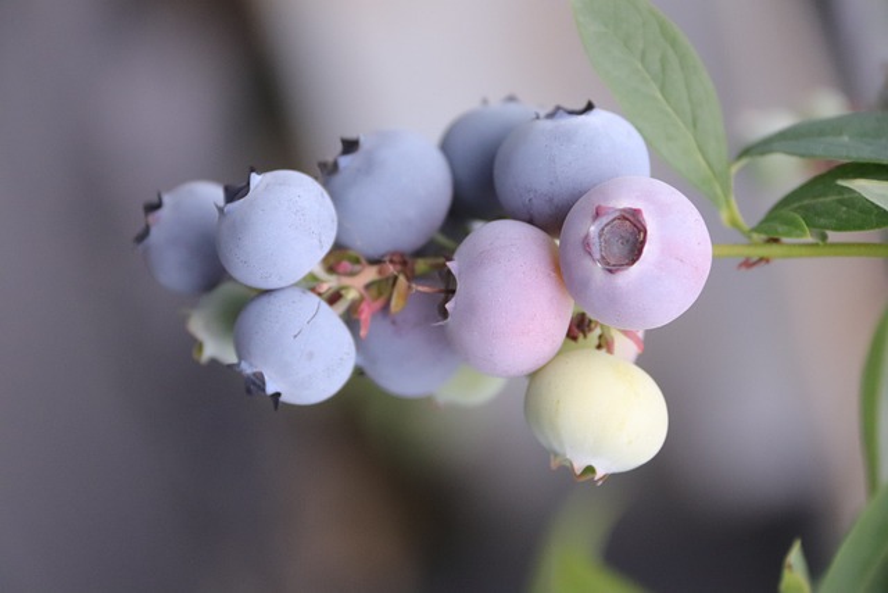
please estimate depth for the blueberry cluster
1: 12.7 cm 2: 2.2 cm 3: 7.1 cm 4: 3.9 cm
Answer: 1: 12.7 cm
I want to know how far the blueberry cluster at x=453, y=274 is from the pale yellow unripe berry at x=595, y=413.
Answer: 2.0 cm
I'd like the distance from the camera to the pale yellow unripe berry at x=595, y=413.
1: 12.4 cm 2: 4.3 cm 3: 7.3 cm
Answer: 1: 12.4 cm
whats closer to the camera point x=625, y=70 or the unripe pink blueberry at x=634, y=253
1: point x=625, y=70 2: the unripe pink blueberry at x=634, y=253
Answer: 2: the unripe pink blueberry at x=634, y=253
What's the camera's distance to point x=301, y=333?
1: 12.5 cm 2: 18.8 cm
Answer: 1: 12.5 cm
